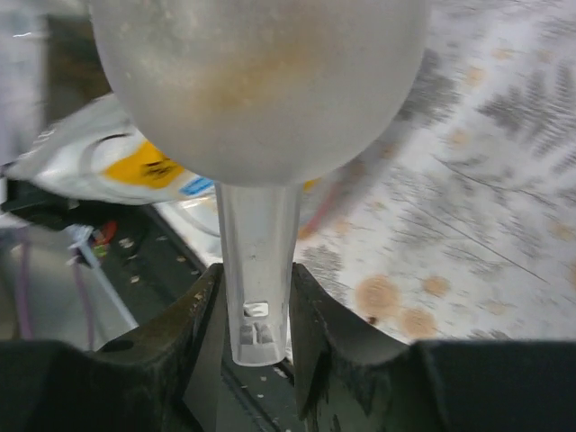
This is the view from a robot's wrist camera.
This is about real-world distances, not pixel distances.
[INFO] Euclidean distance the spot at (421, 111) to the spot at (434, 127): 2.1 centimetres
[INFO] farther one between the spot at (434, 127) and the spot at (131, 267): The spot at (131, 267)
[INFO] the spot at (421, 111) range from camera: 37.9 centimetres
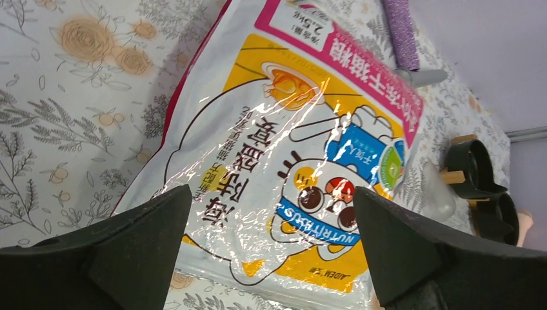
[INFO] Euclidean distance the spot at (503, 92) to the spot at (354, 160): 75.1 centimetres
[INFO] farther one between the spot at (438, 46) and the spot at (48, 173): The spot at (438, 46)
[INFO] the spot at (503, 92) range from camera: 74.9 centimetres
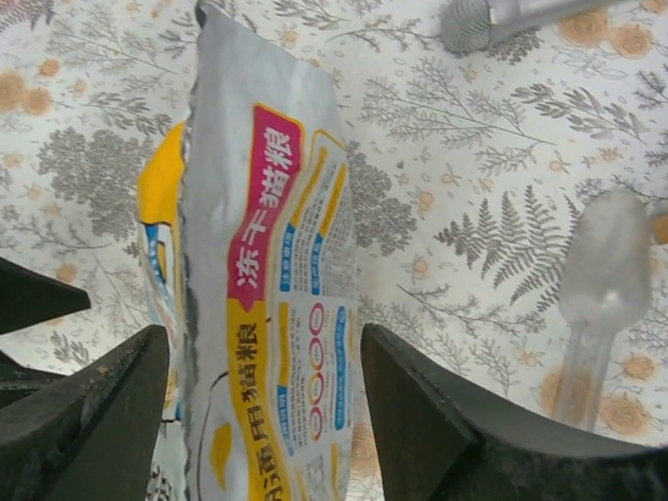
[INFO] Euclidean distance the spot at (117, 198) to the spot at (154, 48): 15.8 centimetres
[INFO] farther one between the spot at (45, 308) and the spot at (154, 48): The spot at (154, 48)
[INFO] the spot at (16, 20) range from camera: 54.1 centimetres
